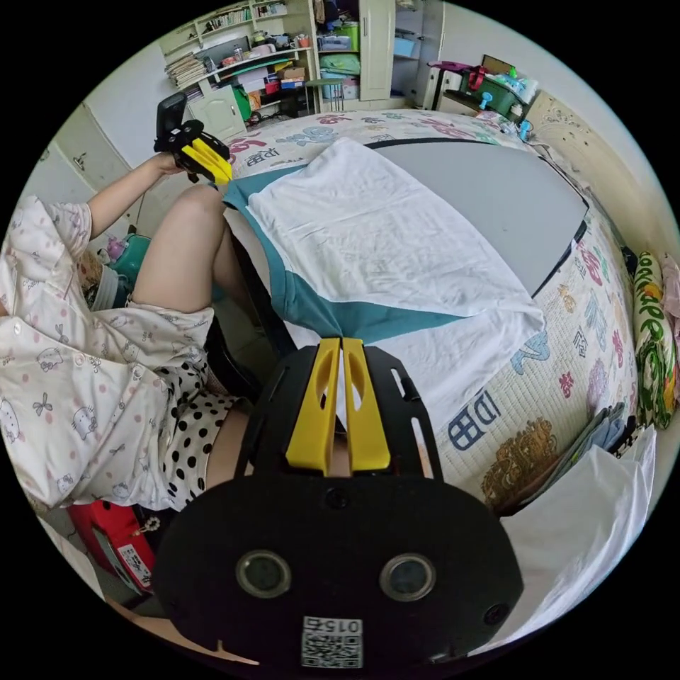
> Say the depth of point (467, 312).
Approximately 391 millimetres.
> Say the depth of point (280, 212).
Approximately 468 millimetres.
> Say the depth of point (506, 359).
Approximately 384 millimetres.
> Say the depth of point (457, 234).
Approximately 433 millimetres.
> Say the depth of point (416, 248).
Approximately 429 millimetres.
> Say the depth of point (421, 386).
Approximately 372 millimetres.
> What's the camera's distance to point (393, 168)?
Approximately 503 millimetres.
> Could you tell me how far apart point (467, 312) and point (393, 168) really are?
Straight line: 543 millimetres.
